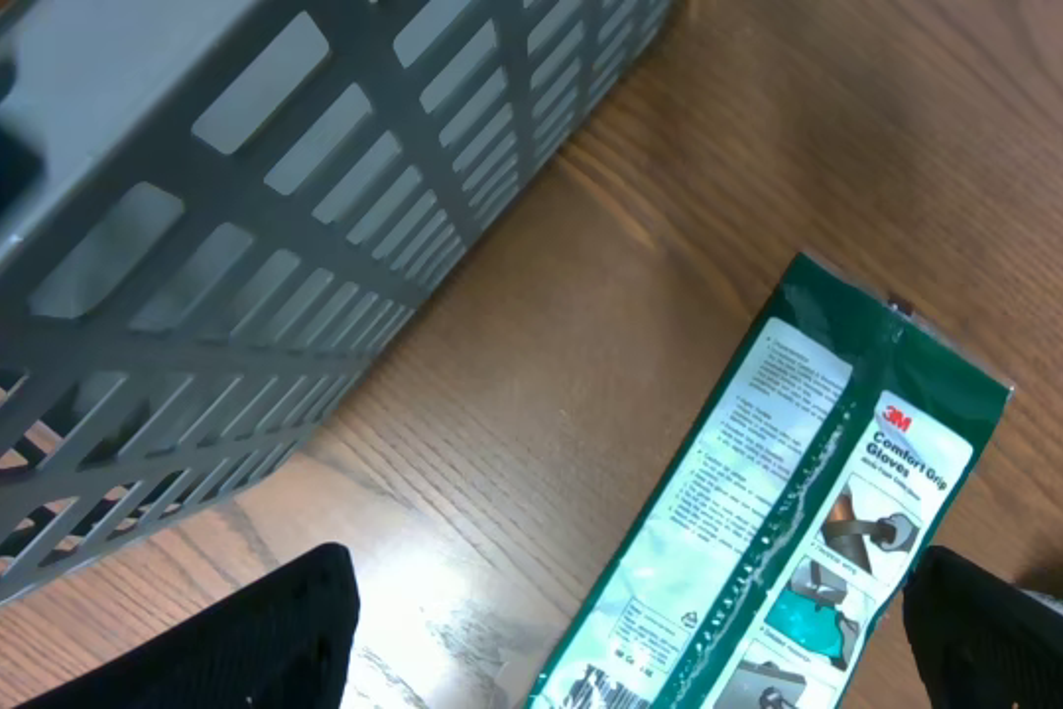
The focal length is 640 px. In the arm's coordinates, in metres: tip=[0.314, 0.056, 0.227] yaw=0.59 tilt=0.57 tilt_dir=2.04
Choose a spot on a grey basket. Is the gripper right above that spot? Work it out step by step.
Grey basket: pixel (221, 258)
Spot straight below the gripper: (587, 472)
Offset right in the image ≈ -0.077 m
Offset up in the image ≈ 0.055 m
Image right, in the arm's axes = (cos(yaw), sin(yaw)) = (cos(0.59), sin(0.59)) = (0.831, 0.556)
Image up, in the arm's axes = (-sin(yaw), cos(yaw)) = (-0.556, 0.831)
Move = offset right × image right + offset up × image up = -0.077 × (0.831, 0.556) + 0.055 × (-0.556, 0.831) = (-0.095, 0.003) m
New position = tip + move = (0.314, 0.056) + (-0.095, 0.003) = (0.219, 0.059) m
Length of the move = √((-0.095)² + 0.003²) = 0.095 m
Lined up (within 0.02 m)? 0.095 ≥ 0.02, so no
